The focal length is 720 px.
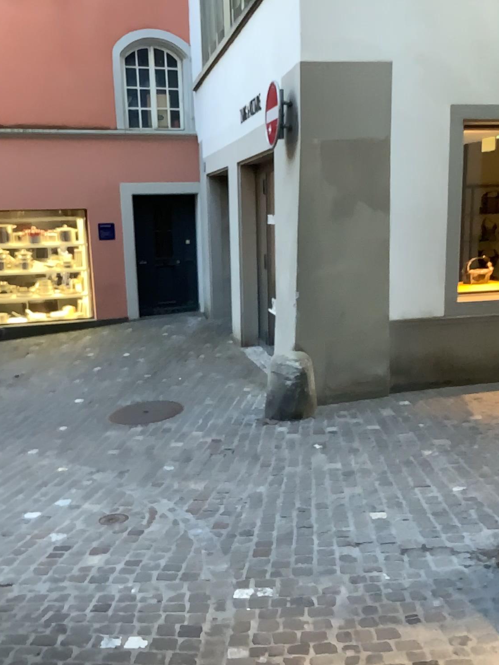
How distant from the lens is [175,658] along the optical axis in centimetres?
260

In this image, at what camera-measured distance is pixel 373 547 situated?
360cm

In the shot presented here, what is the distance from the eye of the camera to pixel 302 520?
4.02m

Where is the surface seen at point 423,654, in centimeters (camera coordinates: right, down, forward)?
(63, 116, 255)

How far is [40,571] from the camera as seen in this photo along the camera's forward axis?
3426mm

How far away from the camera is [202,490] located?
4.60 m

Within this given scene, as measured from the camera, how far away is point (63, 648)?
2.66 m

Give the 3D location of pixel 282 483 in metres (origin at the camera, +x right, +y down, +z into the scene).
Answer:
(0.22, 0.99, 4.64)

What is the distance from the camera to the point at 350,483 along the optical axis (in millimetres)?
4563

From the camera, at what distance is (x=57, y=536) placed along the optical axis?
388 cm

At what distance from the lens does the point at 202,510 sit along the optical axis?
168 inches

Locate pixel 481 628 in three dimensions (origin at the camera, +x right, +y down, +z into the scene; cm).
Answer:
(89, 113, 272)
